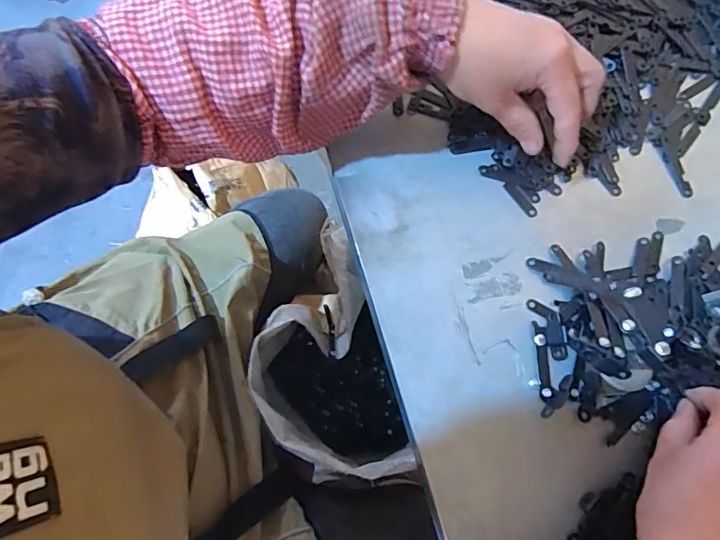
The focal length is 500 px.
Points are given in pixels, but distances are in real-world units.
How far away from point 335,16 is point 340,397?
56.3 cm

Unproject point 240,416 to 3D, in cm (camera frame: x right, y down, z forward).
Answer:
(-13.3, 16.3, 55.2)

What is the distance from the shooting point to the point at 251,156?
36.4cm

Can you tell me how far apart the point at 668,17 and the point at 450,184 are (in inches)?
9.65

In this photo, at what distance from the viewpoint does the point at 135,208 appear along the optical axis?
1247 mm

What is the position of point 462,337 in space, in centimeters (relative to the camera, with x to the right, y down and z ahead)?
(7.4, 4.9, 35.7)

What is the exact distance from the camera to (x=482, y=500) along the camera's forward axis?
328 millimetres

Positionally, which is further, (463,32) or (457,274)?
(457,274)

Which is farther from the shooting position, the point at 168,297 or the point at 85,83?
the point at 168,297

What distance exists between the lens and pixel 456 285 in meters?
0.367

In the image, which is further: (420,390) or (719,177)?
(719,177)

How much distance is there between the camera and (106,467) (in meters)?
0.276

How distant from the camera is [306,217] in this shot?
2.255ft

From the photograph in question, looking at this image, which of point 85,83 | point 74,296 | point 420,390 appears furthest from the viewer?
point 74,296

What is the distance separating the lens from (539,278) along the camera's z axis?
37.0 cm

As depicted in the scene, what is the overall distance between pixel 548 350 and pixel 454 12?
0.231m

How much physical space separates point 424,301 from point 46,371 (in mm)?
237

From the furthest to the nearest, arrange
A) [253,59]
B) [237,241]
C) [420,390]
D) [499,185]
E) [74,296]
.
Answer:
[237,241] > [74,296] > [499,185] > [420,390] > [253,59]

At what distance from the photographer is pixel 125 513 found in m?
0.278

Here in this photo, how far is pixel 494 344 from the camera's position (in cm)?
35.6

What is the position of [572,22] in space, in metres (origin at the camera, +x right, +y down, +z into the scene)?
(0.177, -0.206, 0.414)

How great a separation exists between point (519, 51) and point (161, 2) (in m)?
0.221

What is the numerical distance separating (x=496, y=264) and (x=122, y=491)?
285mm
